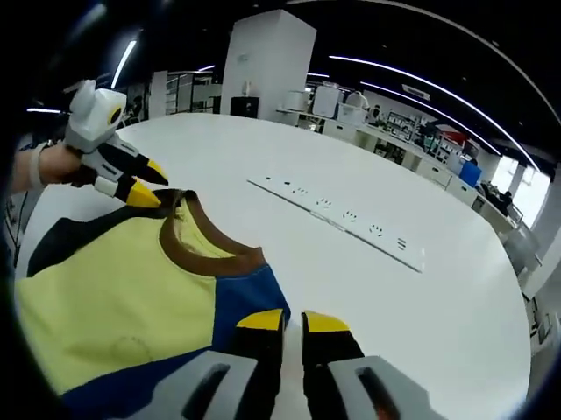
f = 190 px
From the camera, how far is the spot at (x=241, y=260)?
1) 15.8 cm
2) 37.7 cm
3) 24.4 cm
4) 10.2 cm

1) 15.8 cm

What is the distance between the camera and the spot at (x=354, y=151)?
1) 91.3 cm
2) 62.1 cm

2) 62.1 cm

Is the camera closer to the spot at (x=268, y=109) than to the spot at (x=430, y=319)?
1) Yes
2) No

2) No

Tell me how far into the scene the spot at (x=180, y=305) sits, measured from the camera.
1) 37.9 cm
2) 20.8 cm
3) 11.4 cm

3) 11.4 cm

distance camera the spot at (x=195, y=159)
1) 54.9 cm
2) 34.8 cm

2) 34.8 cm

